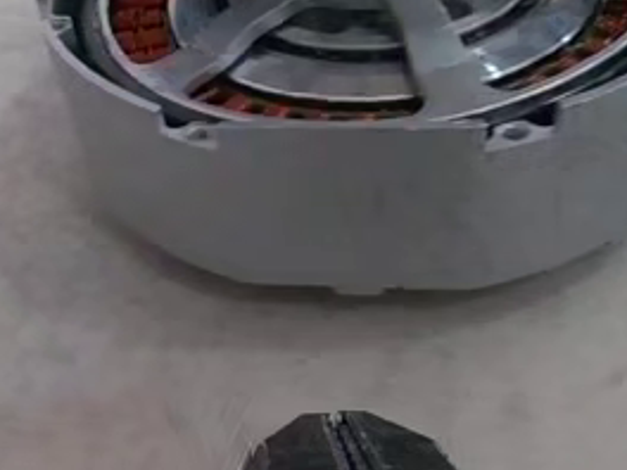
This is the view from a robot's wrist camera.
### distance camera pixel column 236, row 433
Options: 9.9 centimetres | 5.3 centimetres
9.9 centimetres

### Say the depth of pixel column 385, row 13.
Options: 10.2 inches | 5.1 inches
5.1 inches

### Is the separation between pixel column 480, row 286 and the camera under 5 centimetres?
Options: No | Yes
No

